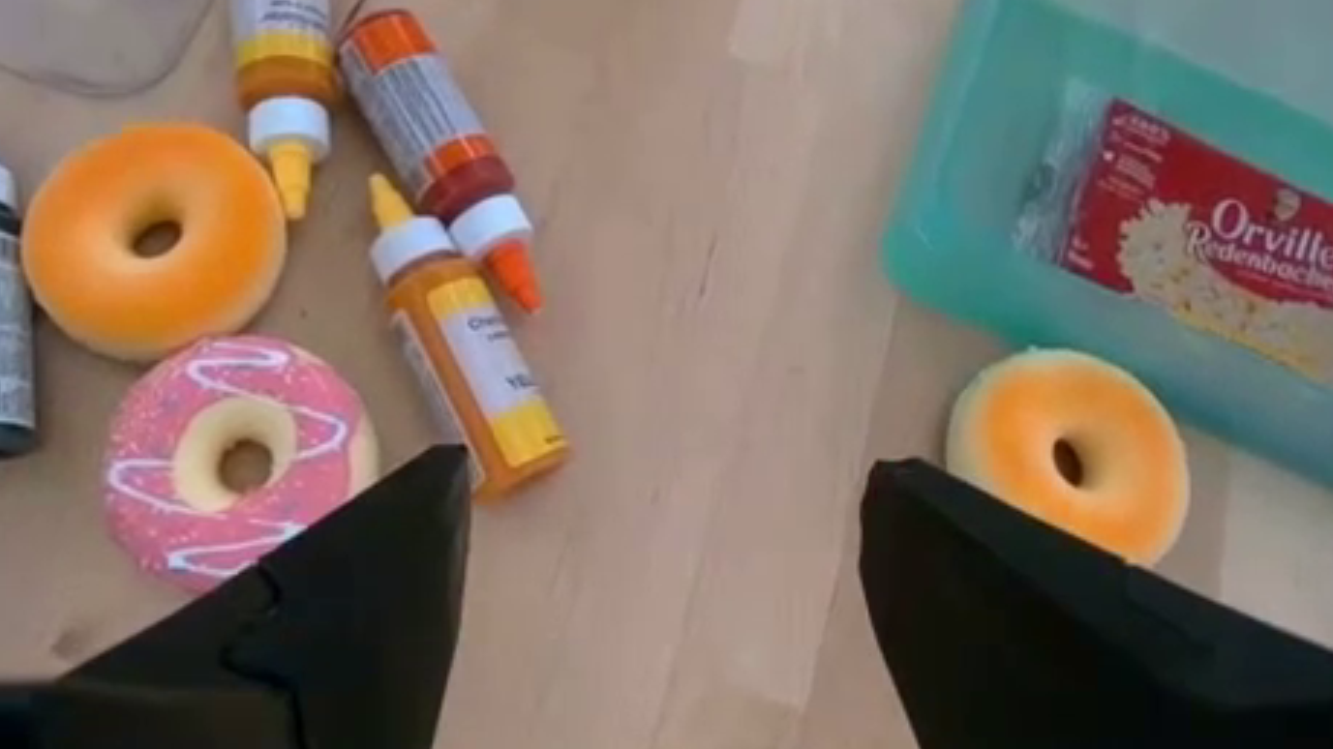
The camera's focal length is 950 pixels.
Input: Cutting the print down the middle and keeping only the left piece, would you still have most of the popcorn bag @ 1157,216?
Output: No.
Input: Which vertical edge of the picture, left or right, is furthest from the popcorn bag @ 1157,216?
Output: Left.
